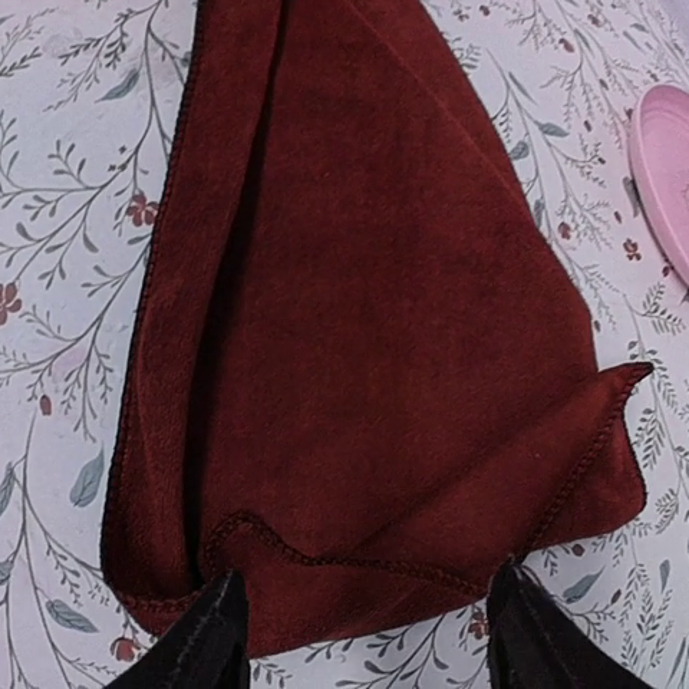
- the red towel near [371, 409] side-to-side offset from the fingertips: 0.3cm to the right
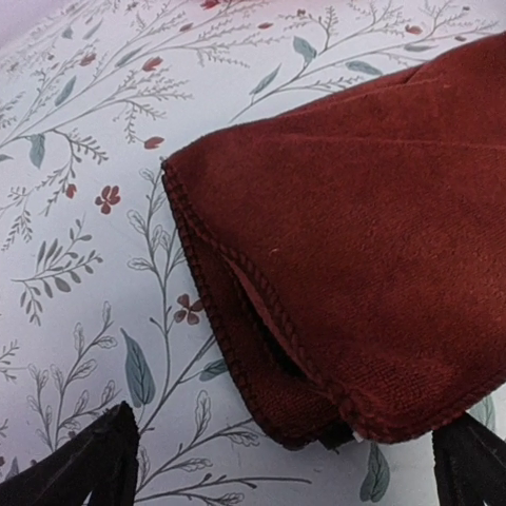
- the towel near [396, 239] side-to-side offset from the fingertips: 3.8cm to the right
